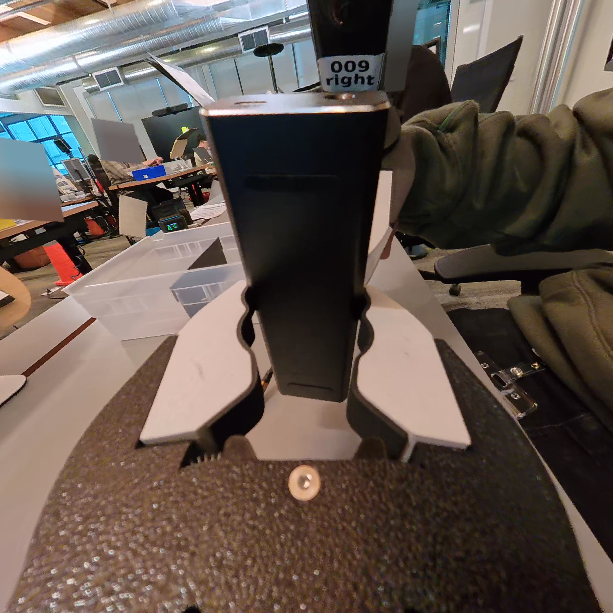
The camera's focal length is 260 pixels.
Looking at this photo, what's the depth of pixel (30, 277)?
335.4 cm.
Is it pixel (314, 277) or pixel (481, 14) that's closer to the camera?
Pixel (314, 277), by the look of it.
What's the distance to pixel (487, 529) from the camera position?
Its depth is about 4.3 cm.
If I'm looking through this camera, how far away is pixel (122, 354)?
Somewhere near 37.3 cm.
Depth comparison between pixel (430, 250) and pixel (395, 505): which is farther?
Pixel (430, 250) sits farther back.
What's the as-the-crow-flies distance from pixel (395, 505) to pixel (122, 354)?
I'd say 43.4 cm.
